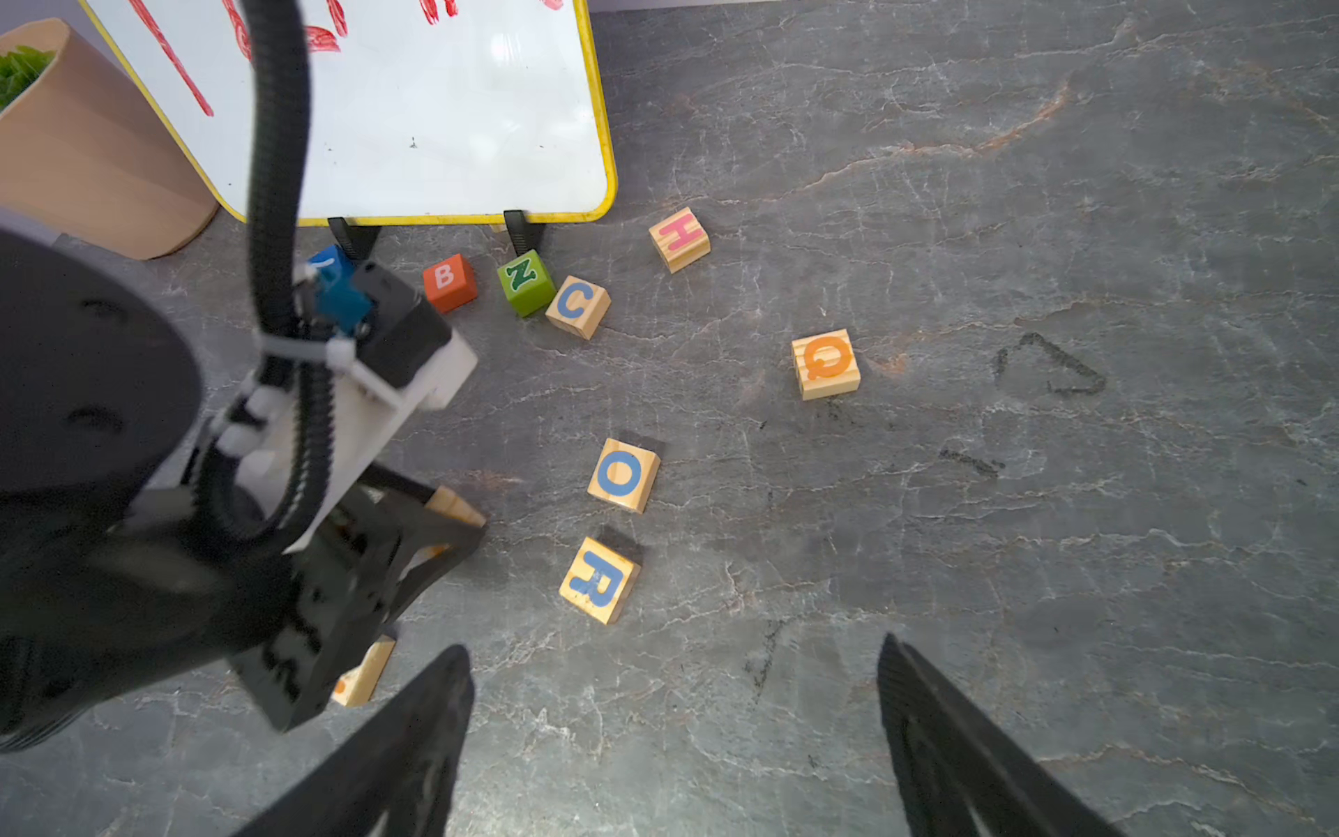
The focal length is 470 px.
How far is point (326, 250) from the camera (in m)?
0.36
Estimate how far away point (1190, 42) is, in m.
0.30
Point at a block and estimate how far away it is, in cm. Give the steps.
Pixel: (597, 585)
Edge pixels: (571, 565), (627, 597)
Apparent size = √((627 - 571)² + (597 - 565)²) = 64 px
True size ≈ 3.2 cm
Distance from the camera = focal length × true size / apparent size = 470 × 3.2 / 64 = 23.5 cm
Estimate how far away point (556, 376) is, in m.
0.30
